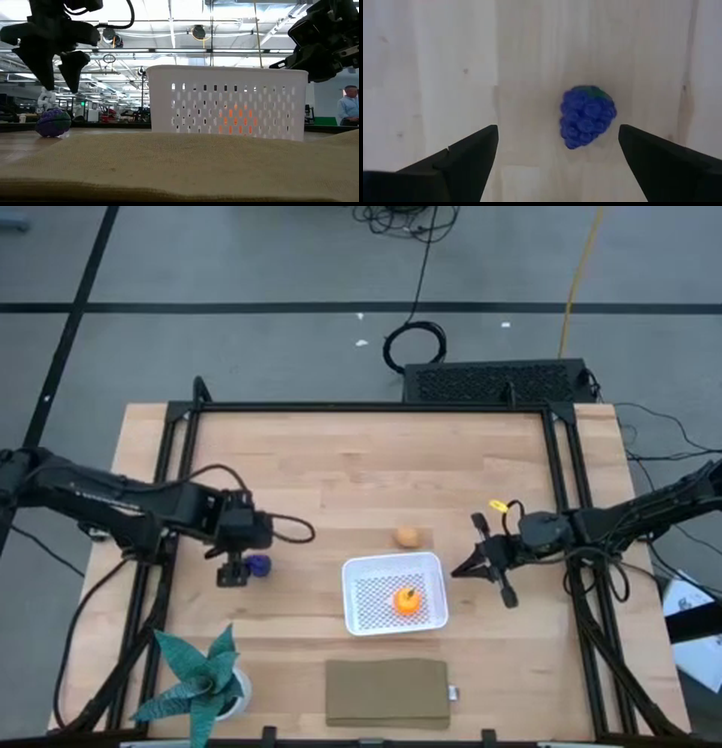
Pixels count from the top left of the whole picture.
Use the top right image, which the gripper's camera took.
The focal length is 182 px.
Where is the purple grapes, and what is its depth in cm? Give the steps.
Position in the image: (587, 114)
Endpoints: (560, 122), (614, 105)
Size in pixels = √((614 - 560)² + (122 - 105)²) = 57 px
Physical size ≈ 5.4 cm
Depth = focal length · physical size / size in pixels = 182 · 5.4 / 57 = 17.2 cm
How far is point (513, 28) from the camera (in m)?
0.198
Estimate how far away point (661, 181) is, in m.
0.075
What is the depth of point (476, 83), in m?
0.209
